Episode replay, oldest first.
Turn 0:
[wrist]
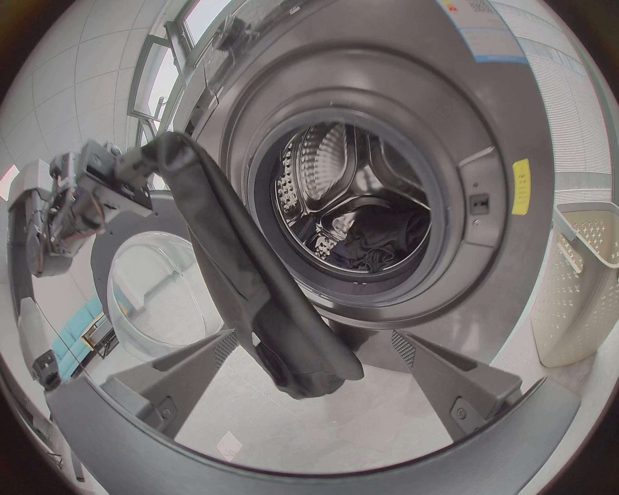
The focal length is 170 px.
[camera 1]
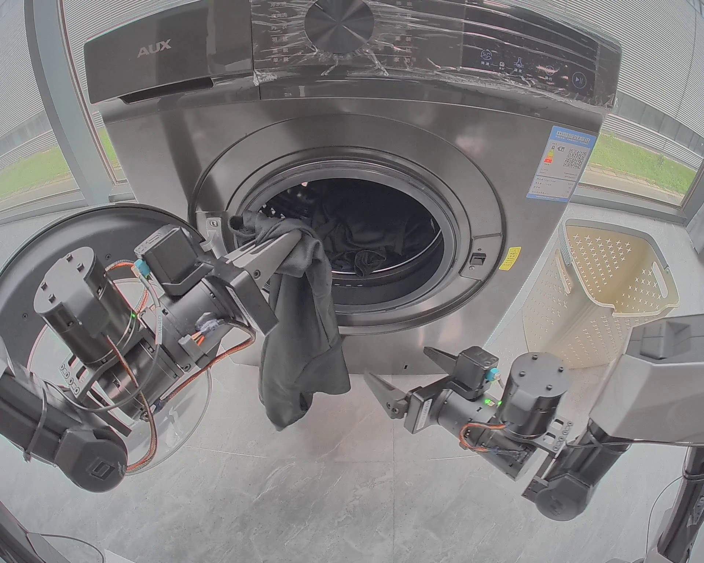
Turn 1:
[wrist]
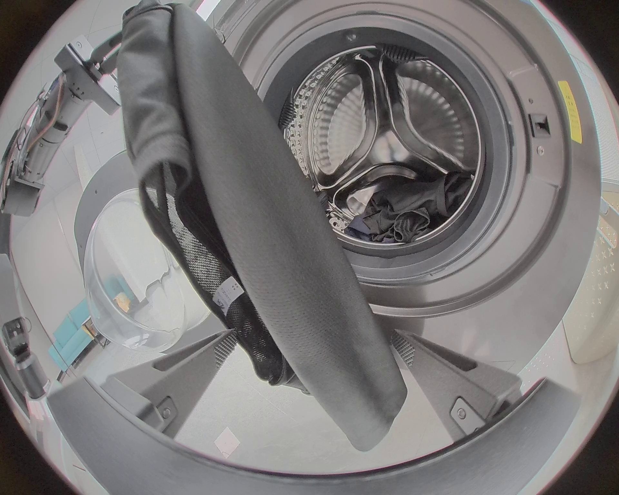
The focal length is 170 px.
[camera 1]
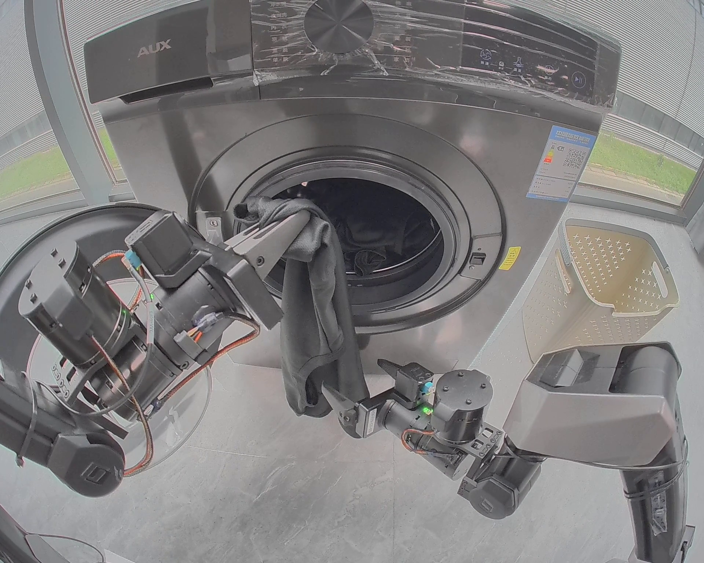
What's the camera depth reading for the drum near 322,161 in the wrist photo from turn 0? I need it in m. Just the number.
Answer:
0.474
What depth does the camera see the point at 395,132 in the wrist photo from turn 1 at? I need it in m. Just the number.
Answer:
0.310
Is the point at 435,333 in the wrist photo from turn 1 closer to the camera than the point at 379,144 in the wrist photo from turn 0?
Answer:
yes
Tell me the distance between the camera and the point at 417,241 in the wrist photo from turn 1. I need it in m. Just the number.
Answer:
0.225
